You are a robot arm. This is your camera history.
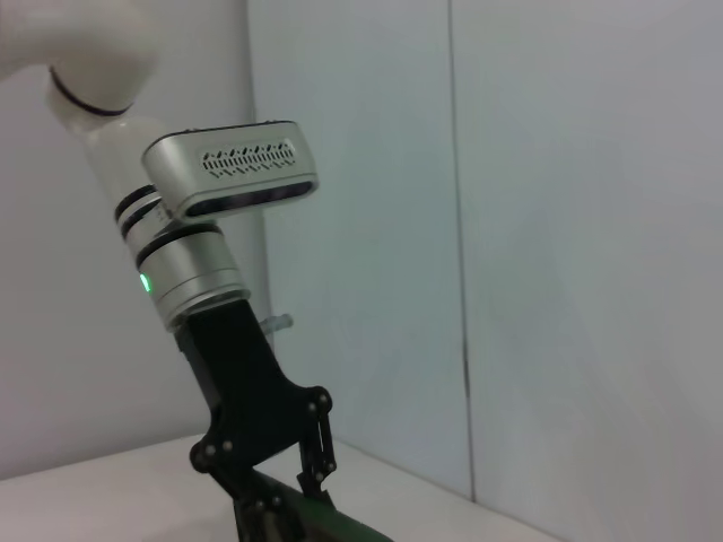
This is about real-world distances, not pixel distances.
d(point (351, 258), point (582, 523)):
36.5 centimetres
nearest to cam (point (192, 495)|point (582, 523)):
point (582, 523)
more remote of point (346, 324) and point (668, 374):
point (346, 324)
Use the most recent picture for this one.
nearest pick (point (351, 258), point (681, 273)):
point (681, 273)
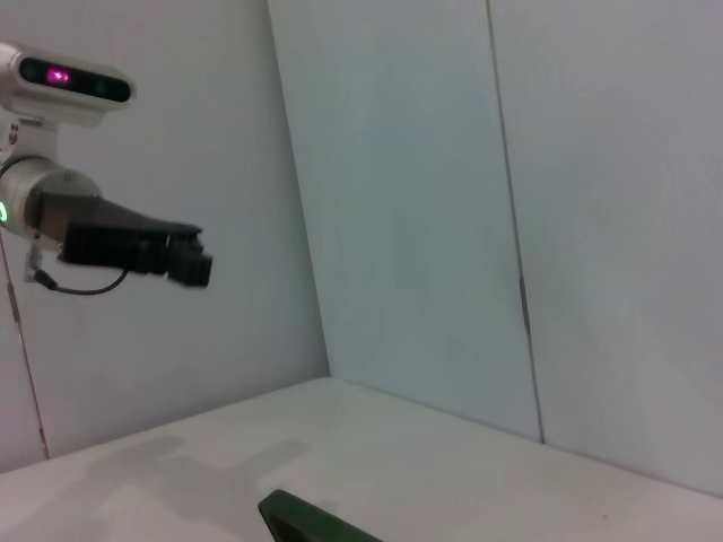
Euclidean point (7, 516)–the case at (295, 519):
39.8 centimetres
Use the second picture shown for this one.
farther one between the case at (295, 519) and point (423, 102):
point (423, 102)
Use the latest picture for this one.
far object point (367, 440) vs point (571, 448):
point (367, 440)
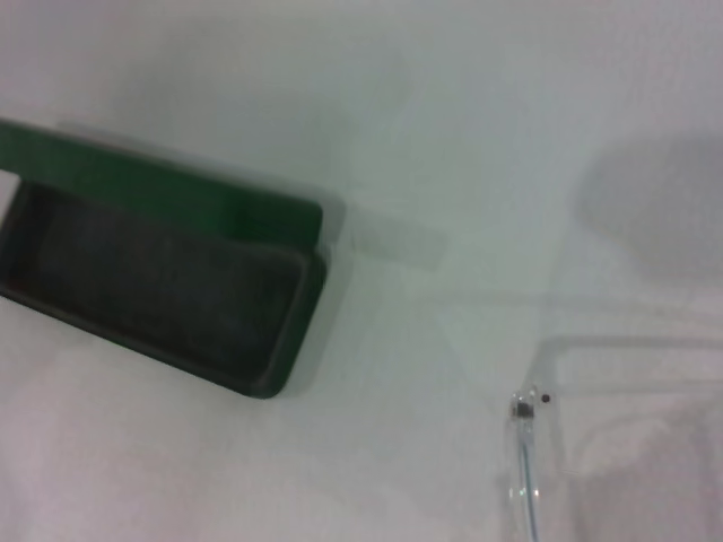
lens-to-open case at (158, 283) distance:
30.7 centimetres
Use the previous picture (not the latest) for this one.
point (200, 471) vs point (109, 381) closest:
point (200, 471)
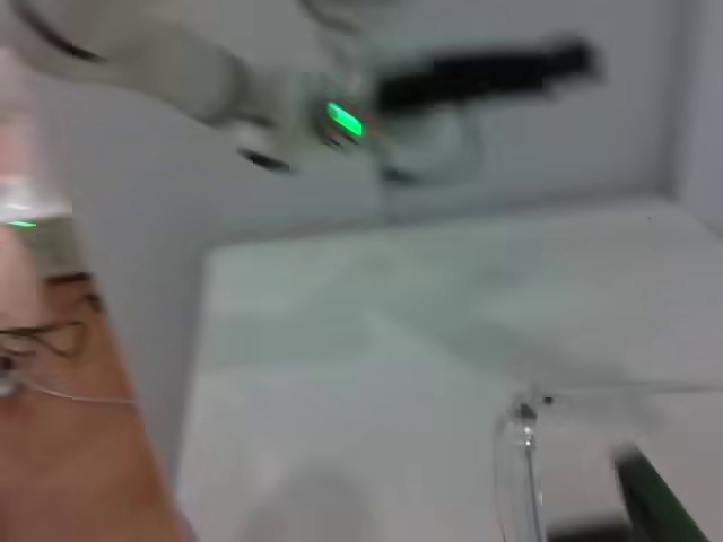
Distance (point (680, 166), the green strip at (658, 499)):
55.5 centimetres
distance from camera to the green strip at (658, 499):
38.2 centimetres
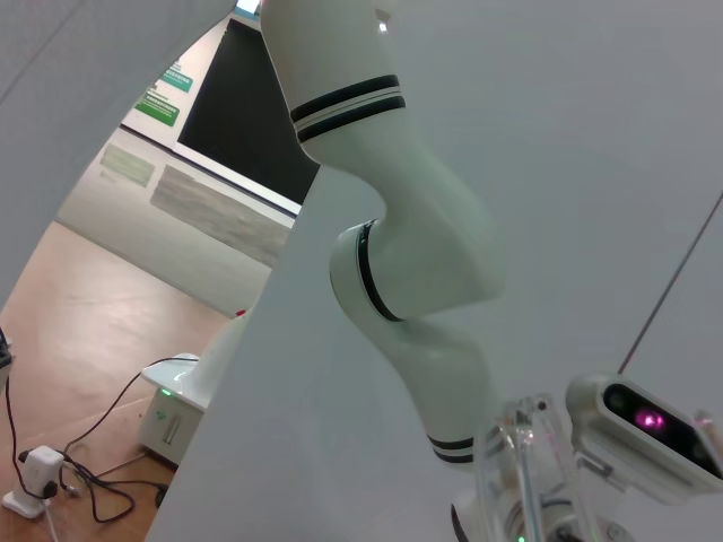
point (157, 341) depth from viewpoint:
289.8 centimetres
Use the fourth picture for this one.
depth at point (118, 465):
152.5 centimetres
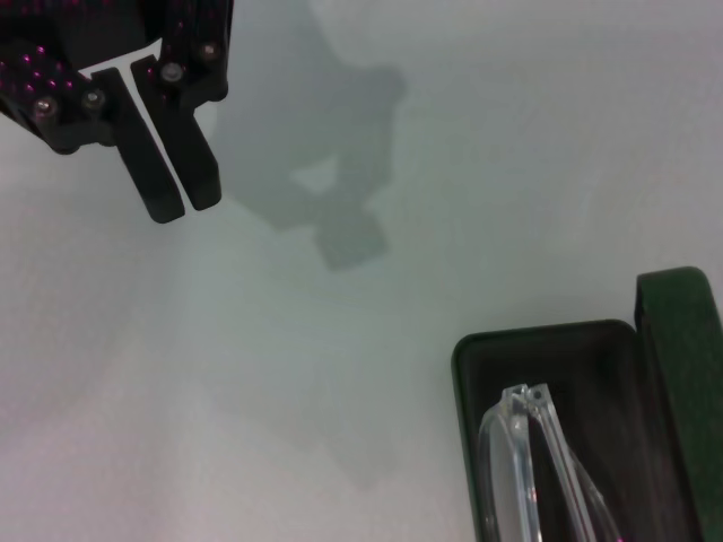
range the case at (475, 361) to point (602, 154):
10.1 centimetres
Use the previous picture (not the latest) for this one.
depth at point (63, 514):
171.8 centimetres
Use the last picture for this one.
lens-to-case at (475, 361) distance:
24.7 centimetres
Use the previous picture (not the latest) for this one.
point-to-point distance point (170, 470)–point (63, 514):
41.5 centimetres
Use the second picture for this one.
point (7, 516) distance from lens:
63.1 centimetres
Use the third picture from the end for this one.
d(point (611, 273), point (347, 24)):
39.0 centimetres
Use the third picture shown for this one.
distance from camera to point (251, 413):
28.9 centimetres
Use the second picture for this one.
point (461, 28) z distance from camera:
59.0 centimetres
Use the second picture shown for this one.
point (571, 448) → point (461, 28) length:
37.0 centimetres
